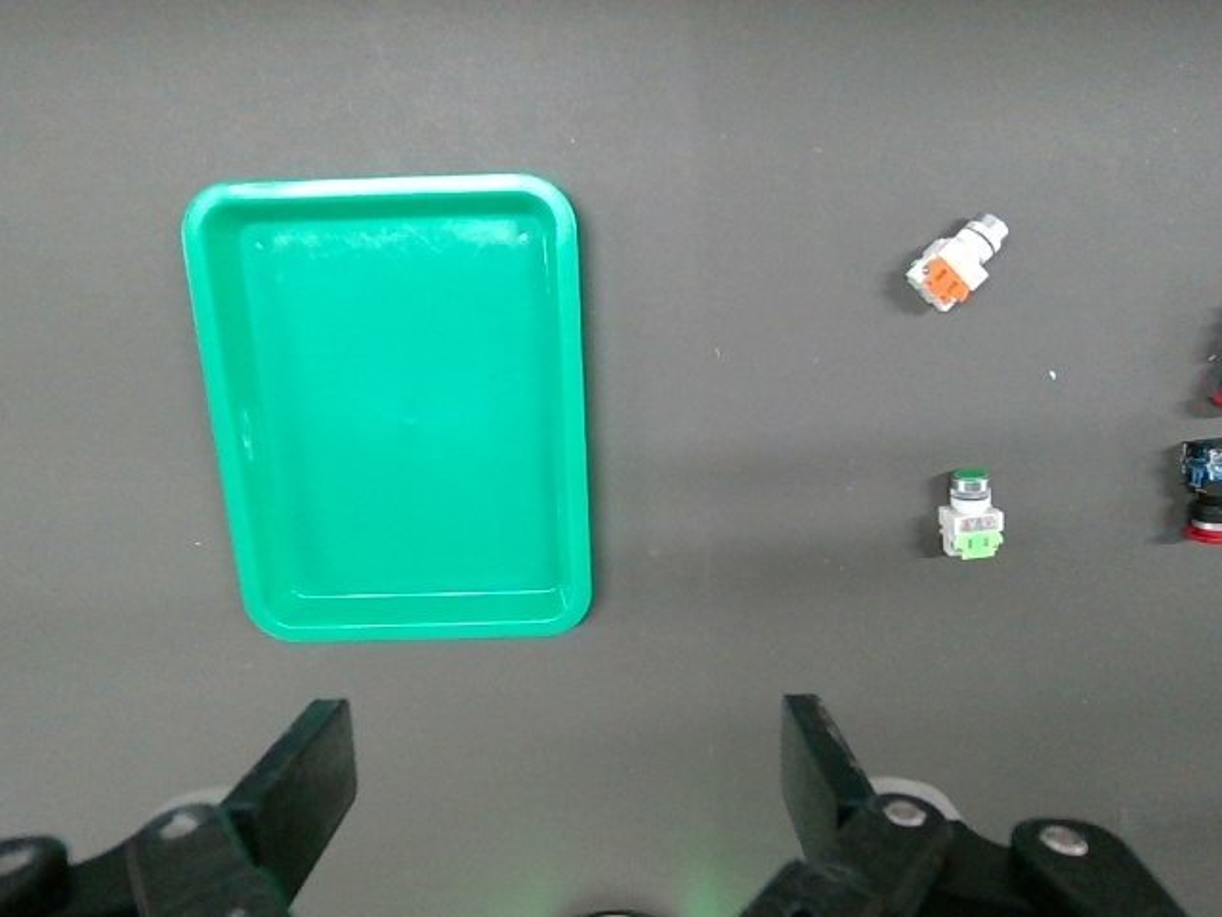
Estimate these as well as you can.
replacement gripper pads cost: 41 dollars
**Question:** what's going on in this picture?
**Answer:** a robot gripper is over a grey surface with an empty green tray on the left and a few small switch-like parts on the right.

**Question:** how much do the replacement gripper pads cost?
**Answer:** they cost 41 dollars.

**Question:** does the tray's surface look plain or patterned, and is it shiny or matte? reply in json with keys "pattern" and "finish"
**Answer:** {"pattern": "plain", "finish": "shiny"}

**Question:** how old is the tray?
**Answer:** can't tell from a photo

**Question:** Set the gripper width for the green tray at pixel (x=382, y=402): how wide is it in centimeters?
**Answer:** Approximately 26.6 cm.

